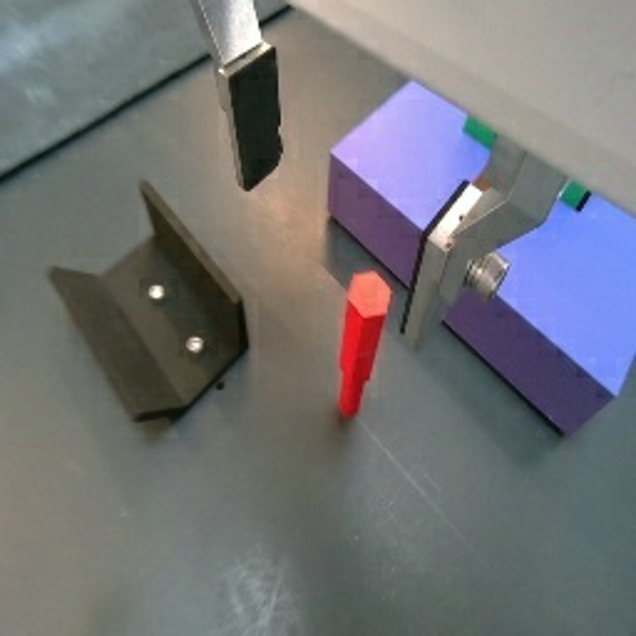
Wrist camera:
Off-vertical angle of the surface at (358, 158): 90 degrees
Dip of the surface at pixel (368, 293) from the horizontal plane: 1 degree
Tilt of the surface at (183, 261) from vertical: 5 degrees
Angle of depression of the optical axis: 56 degrees
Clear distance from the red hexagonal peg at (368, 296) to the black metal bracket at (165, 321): 0.07 m
